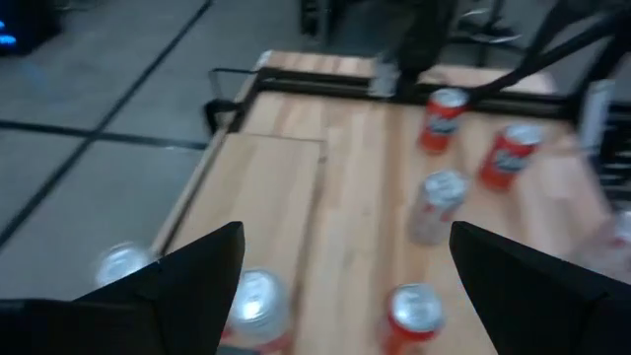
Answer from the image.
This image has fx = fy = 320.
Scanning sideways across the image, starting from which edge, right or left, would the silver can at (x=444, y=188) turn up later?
left
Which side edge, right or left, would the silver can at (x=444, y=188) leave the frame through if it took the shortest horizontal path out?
right
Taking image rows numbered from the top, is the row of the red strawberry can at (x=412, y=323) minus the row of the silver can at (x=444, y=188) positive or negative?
positive
